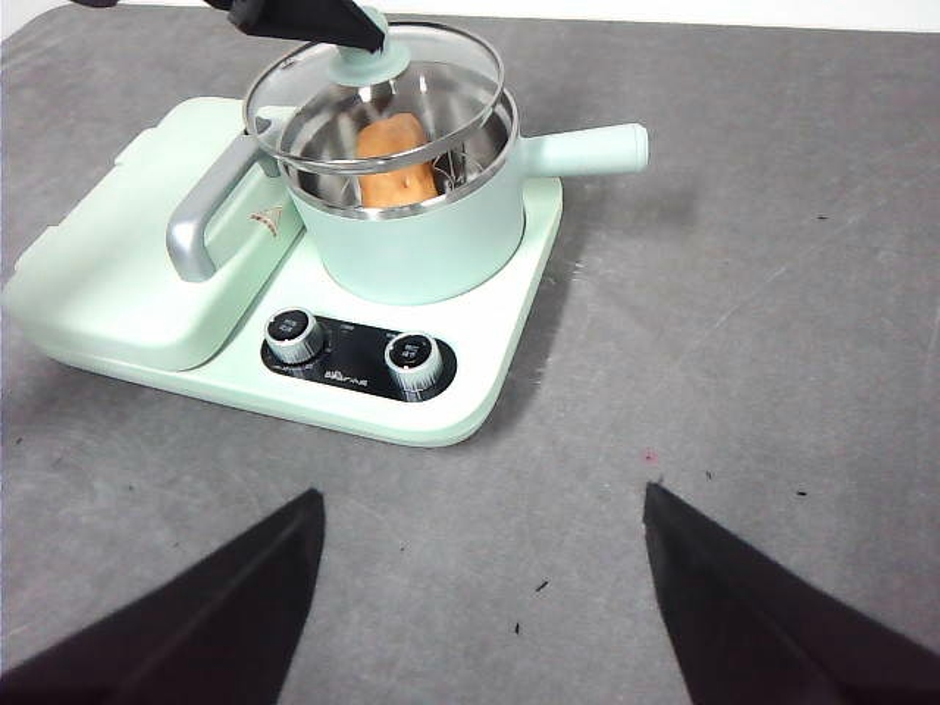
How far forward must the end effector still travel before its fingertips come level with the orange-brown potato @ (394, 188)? around 31.5 cm
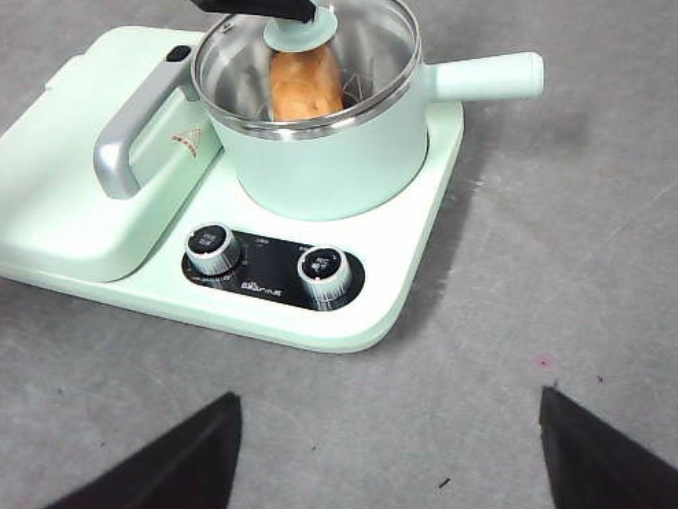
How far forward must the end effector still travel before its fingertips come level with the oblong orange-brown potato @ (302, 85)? around 32.4 cm
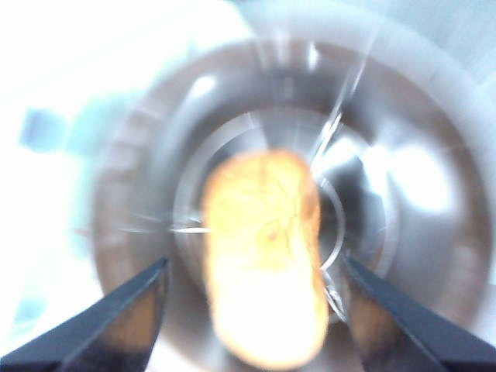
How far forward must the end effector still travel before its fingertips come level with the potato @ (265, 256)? around 1.0 cm
